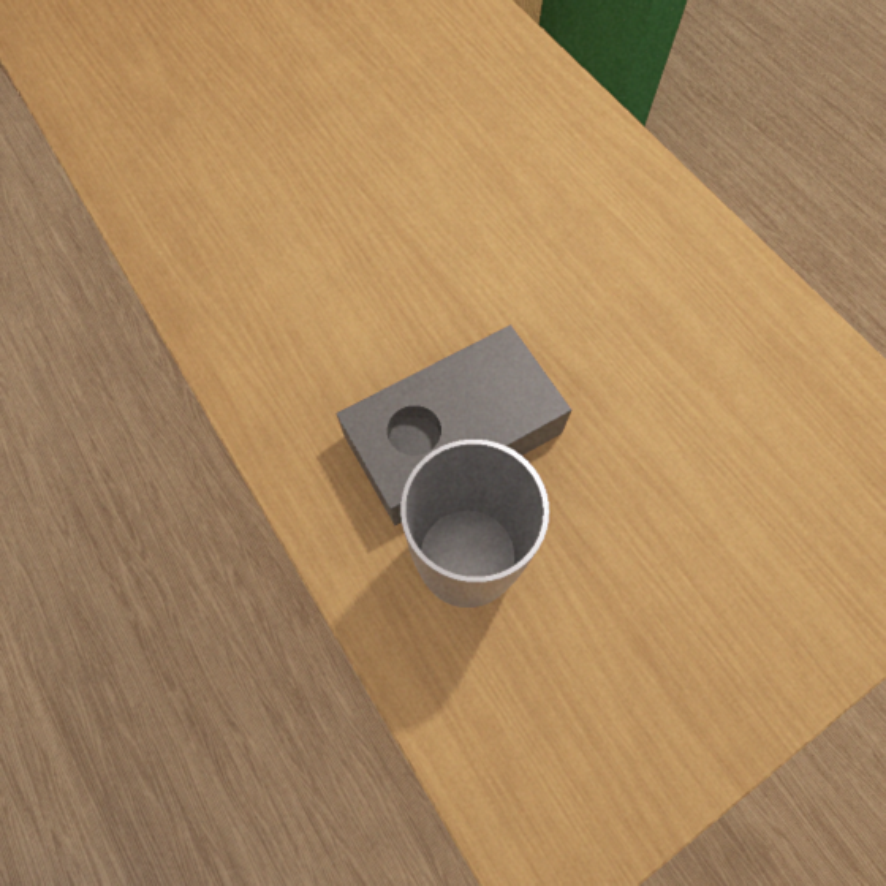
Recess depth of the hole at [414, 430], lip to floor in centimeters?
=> 2 cm
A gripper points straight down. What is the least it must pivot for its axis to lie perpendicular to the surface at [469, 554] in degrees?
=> 0 deg
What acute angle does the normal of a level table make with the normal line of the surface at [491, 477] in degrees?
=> 88 deg
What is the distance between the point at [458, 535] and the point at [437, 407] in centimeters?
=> 10 cm
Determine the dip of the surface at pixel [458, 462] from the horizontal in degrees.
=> 89 deg
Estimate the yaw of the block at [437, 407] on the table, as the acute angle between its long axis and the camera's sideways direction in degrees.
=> 30 deg
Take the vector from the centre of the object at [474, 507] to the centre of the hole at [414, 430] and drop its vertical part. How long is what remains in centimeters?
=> 10 cm
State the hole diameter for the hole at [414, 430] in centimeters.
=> 4 cm
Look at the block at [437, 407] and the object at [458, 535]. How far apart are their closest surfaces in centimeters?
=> 1 cm
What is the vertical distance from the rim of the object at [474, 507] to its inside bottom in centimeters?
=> 13 cm
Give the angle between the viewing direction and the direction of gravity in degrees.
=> 22 deg
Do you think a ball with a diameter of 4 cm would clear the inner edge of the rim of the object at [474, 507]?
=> Yes
